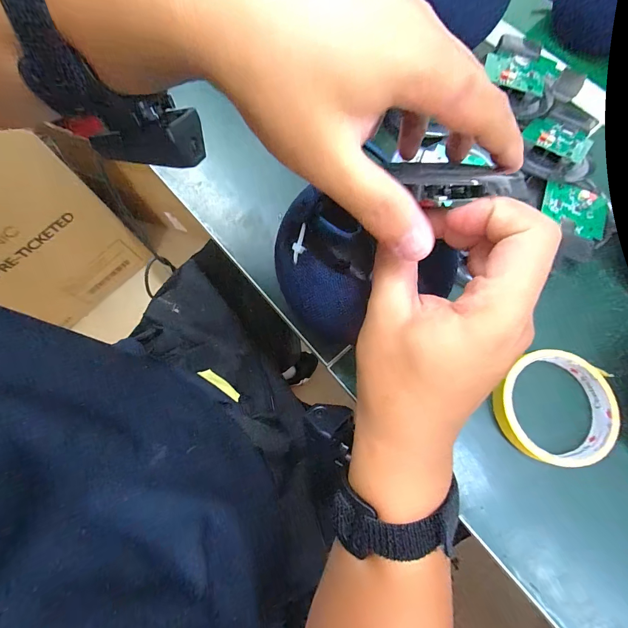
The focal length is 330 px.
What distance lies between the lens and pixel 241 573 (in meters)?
0.27

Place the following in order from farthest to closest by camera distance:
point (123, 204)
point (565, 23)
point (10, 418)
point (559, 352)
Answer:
point (123, 204) → point (565, 23) → point (559, 352) → point (10, 418)

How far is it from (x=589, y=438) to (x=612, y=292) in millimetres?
135

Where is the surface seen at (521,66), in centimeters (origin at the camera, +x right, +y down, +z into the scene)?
(20.8, -24.7, 33.0)

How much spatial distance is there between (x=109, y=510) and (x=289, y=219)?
240mm

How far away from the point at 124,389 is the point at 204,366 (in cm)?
13.3

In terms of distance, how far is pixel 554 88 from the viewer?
1.113 feet

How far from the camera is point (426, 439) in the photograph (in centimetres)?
16.5

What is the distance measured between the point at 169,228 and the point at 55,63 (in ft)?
3.49

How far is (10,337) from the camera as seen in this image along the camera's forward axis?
0.23m

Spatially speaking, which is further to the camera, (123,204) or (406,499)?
(123,204)

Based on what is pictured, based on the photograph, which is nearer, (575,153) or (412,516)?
(412,516)

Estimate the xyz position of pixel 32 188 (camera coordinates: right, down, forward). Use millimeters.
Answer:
(-669, -298, 788)

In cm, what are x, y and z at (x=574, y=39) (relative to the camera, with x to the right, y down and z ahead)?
(30.0, -31.6, 38.1)

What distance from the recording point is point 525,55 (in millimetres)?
339

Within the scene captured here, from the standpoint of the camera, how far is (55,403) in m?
0.24

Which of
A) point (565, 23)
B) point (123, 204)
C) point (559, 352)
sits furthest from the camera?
point (123, 204)

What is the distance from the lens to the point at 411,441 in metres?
0.17

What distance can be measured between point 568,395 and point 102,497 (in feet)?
1.23

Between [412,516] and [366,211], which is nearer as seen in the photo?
[366,211]

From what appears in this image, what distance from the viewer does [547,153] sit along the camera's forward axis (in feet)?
1.03

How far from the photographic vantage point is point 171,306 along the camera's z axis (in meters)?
0.46

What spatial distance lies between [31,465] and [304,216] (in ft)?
0.78
